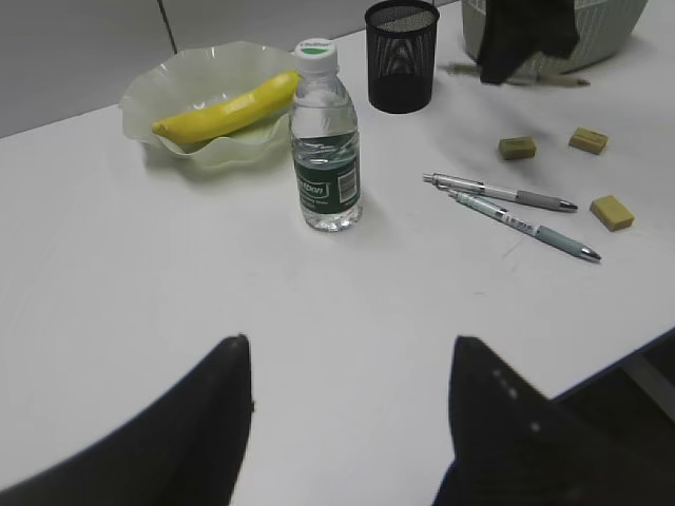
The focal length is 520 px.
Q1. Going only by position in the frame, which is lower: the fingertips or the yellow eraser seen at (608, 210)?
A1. the fingertips

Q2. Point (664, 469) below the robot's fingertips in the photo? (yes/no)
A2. yes

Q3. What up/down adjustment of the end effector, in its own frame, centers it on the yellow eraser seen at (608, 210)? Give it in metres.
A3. down 0.080 metres

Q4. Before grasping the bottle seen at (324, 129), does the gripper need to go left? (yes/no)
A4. yes

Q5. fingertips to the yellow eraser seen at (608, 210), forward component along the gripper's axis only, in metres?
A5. about 0.354 metres

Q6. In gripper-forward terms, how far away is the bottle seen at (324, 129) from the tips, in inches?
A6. about 12.6 inches

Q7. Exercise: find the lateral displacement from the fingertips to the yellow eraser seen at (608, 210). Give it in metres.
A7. right 0.242 metres

